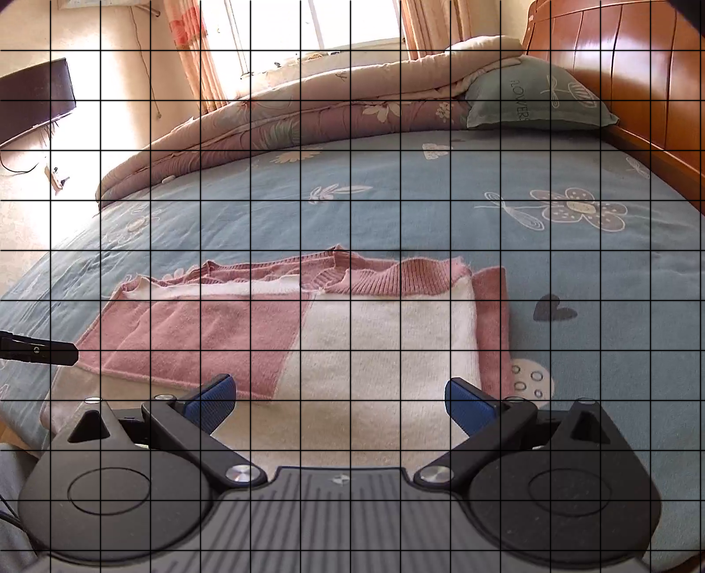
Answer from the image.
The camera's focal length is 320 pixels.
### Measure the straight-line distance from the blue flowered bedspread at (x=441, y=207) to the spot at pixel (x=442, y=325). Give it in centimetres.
18.4 cm

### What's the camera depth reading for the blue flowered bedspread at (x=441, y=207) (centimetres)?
33.8 cm

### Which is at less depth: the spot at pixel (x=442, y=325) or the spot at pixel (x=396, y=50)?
the spot at pixel (x=442, y=325)

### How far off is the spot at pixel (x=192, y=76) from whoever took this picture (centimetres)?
199.1 cm

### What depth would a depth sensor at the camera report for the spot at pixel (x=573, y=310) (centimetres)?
19.6 cm

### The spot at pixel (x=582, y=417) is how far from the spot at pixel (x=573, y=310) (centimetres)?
16.4 cm

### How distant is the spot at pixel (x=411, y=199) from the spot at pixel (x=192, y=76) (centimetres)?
269.3 cm

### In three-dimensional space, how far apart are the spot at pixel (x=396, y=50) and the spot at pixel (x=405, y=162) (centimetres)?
210.8 cm

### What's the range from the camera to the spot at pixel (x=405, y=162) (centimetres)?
46.0 cm

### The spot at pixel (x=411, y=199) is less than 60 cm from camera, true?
yes

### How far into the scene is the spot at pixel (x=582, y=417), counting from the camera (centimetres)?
7.0 cm

